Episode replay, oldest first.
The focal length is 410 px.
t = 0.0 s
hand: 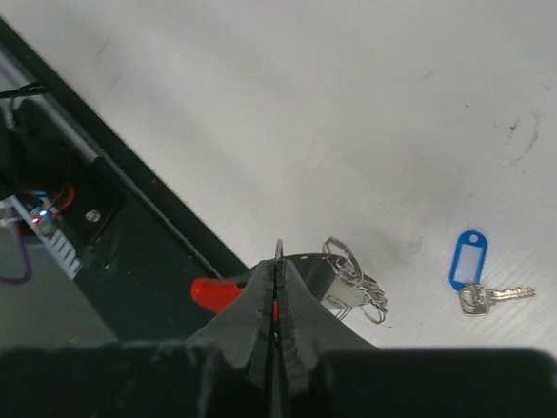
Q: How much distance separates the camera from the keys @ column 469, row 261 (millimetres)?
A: 316mm.
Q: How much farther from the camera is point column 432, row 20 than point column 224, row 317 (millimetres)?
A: 245mm.
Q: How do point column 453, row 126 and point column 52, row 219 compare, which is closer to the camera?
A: Point column 453, row 126.
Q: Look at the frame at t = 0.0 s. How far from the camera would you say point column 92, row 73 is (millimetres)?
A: 468mm.
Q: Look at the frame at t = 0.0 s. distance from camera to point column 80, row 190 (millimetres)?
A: 456mm.
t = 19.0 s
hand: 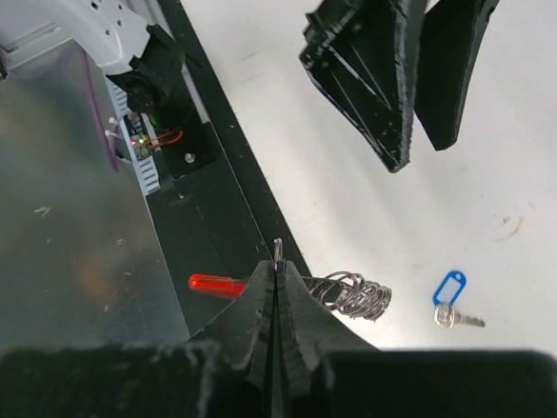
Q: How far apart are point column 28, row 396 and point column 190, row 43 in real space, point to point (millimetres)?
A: 698mm.
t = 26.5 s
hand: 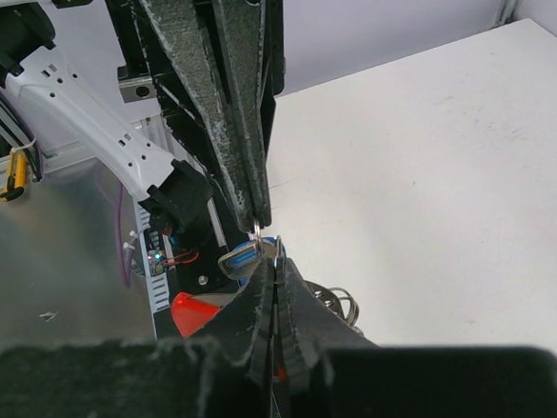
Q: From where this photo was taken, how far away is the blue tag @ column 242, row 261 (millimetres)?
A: 161mm.
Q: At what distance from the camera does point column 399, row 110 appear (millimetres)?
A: 739mm.
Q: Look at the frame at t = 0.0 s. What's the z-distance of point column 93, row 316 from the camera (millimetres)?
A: 450mm.
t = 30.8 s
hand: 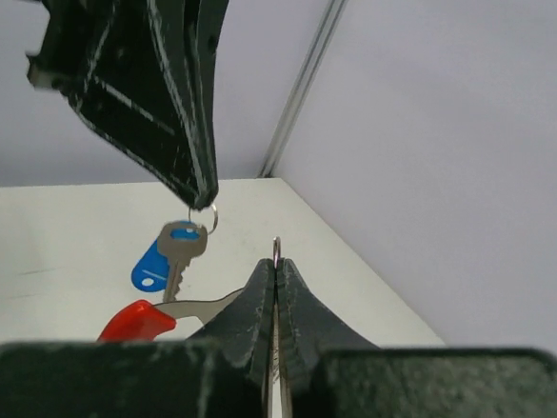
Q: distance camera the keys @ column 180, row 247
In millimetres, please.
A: 198mm.
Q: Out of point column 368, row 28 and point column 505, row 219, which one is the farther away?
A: Point column 368, row 28.
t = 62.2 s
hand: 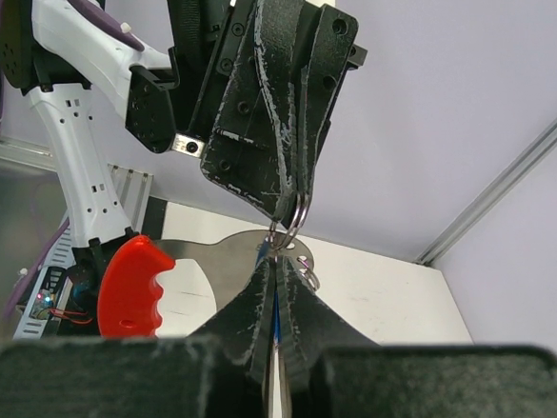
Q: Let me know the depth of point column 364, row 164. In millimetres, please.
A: 848mm.
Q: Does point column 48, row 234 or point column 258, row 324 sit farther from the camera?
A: Point column 48, row 234.
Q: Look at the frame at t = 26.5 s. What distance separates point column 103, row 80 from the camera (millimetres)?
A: 720mm.
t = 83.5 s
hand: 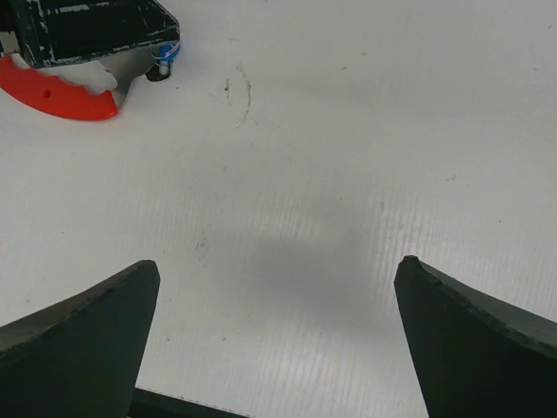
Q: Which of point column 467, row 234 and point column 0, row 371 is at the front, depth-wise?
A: Point column 0, row 371.
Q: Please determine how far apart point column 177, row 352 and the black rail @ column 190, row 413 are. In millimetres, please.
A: 46mm.
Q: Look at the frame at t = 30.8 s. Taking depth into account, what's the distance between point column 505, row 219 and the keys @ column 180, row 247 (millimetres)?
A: 667mm.
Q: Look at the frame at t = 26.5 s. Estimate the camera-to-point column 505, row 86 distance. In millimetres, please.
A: 742mm.
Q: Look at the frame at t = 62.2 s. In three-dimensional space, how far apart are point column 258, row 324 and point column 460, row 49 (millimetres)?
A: 754mm.
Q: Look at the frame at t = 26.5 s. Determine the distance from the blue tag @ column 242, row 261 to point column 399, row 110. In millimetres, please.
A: 653mm.
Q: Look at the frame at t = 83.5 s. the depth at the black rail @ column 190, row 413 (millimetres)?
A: 301mm.
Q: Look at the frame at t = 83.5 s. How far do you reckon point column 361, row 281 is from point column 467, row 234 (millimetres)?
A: 80mm.
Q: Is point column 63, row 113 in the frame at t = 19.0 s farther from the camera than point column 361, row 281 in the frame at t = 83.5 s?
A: Yep.
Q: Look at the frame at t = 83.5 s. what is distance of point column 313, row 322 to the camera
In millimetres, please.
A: 292mm.
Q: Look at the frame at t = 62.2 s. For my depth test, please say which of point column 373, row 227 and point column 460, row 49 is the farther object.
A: Point column 373, row 227.
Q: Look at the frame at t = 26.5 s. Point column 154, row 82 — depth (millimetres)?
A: 181mm.
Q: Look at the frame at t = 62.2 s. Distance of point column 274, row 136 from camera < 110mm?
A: Nope.
